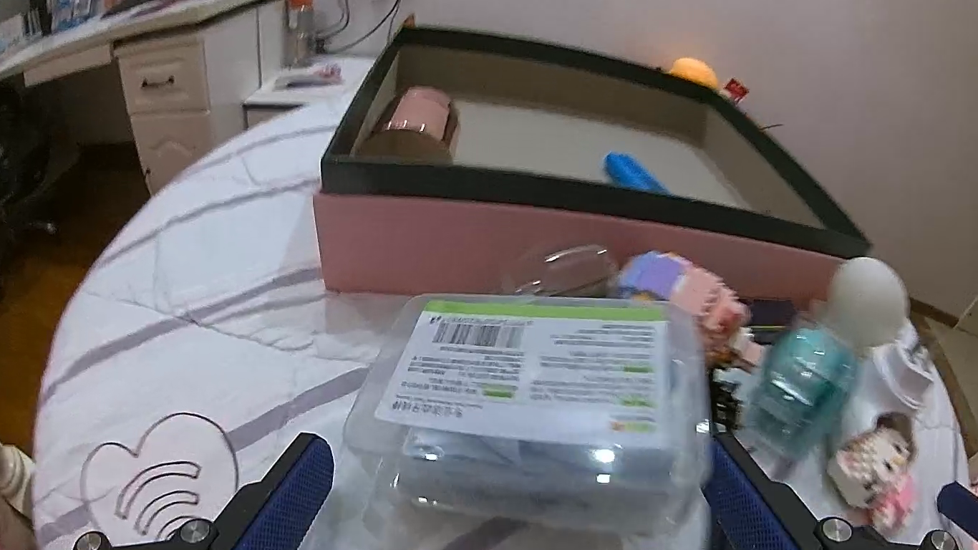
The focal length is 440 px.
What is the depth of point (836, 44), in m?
0.981
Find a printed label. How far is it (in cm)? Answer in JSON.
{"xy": [537, 404], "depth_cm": 10.2}
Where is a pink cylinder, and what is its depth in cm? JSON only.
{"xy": [415, 124], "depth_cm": 18.5}
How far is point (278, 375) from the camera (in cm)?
13.6
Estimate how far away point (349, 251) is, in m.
0.158
